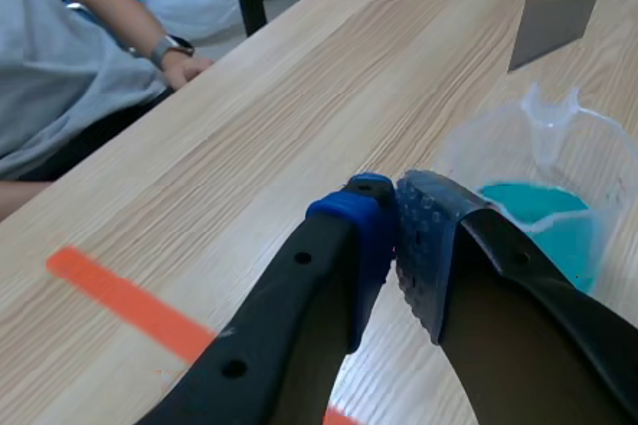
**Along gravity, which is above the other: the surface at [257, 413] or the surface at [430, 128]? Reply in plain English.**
The surface at [257, 413] is higher.

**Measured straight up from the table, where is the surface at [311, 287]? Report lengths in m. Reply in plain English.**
Its height is 0.207 m.

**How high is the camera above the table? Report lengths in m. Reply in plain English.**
The camera is at 0.273 m.

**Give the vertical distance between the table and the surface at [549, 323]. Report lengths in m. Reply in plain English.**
It's 0.208 m up.

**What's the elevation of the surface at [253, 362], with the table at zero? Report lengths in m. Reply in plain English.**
It's 0.213 m up.

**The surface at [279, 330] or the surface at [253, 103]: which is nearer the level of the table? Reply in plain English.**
It's the surface at [253, 103].

